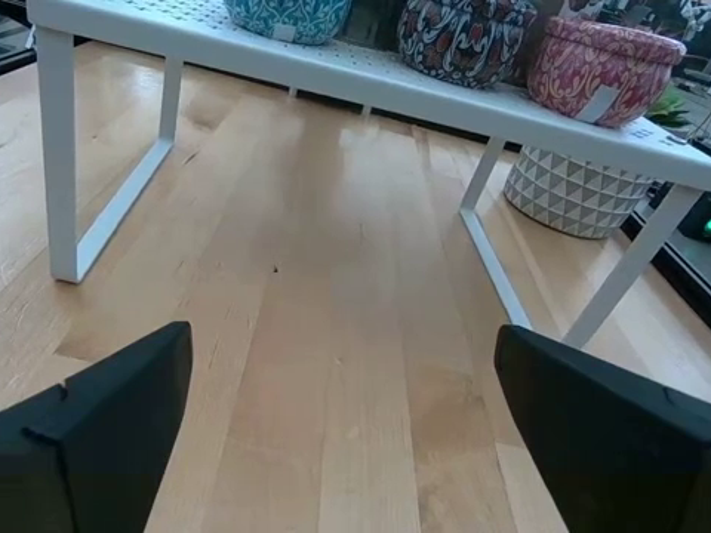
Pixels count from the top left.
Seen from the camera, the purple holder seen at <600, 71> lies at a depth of 21.2 cm.
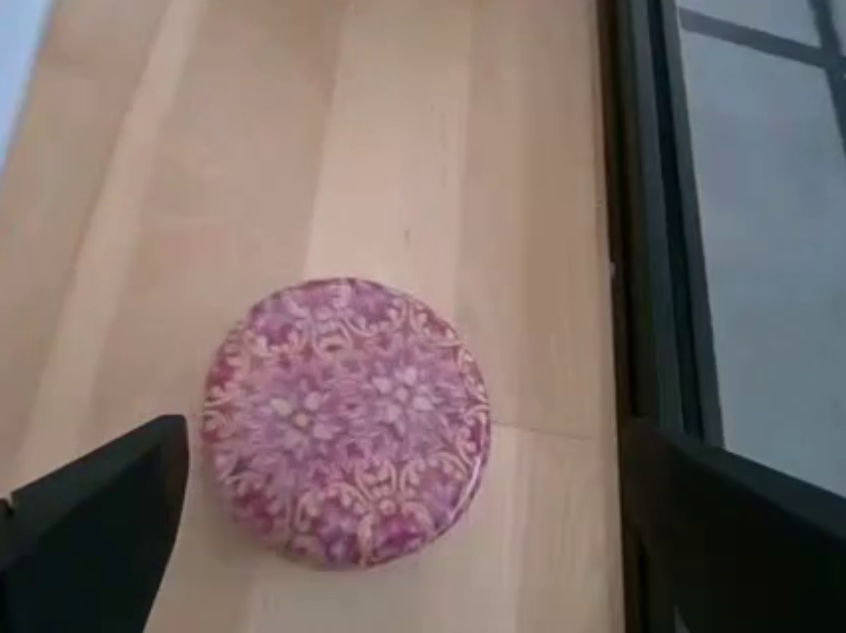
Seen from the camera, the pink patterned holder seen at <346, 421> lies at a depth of 13.6 cm.
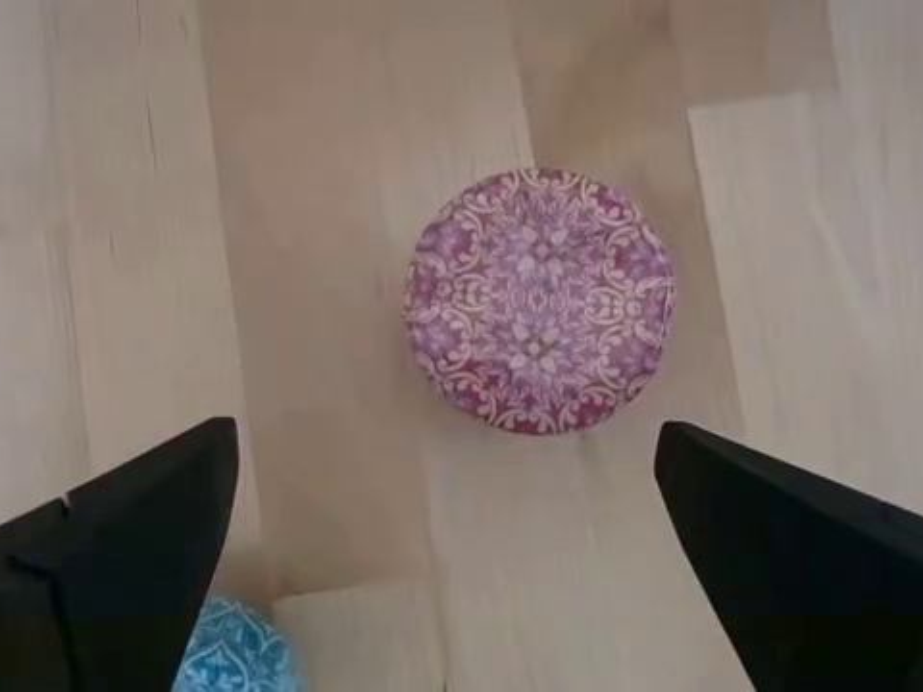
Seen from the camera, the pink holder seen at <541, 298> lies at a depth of 14.4 cm.
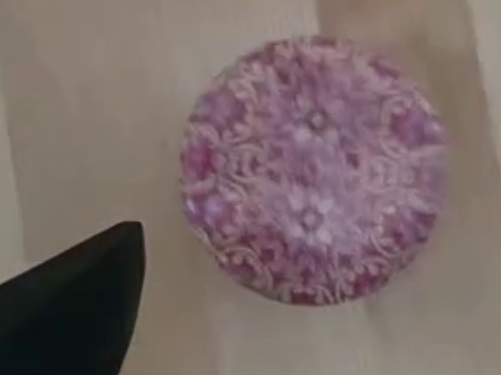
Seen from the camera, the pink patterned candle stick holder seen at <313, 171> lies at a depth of 13.2 cm.
